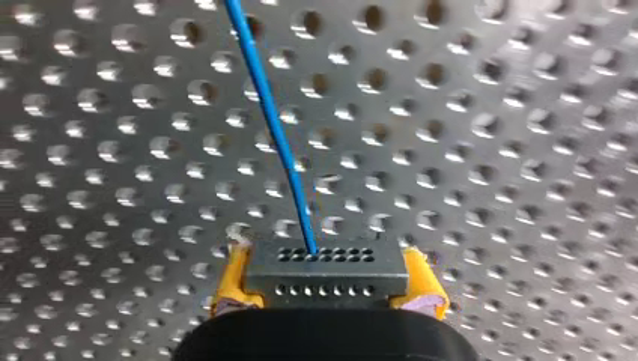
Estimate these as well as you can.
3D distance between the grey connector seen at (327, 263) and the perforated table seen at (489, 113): 9.0 centimeters
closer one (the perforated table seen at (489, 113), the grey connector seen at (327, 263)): the grey connector
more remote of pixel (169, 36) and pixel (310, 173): pixel (310, 173)
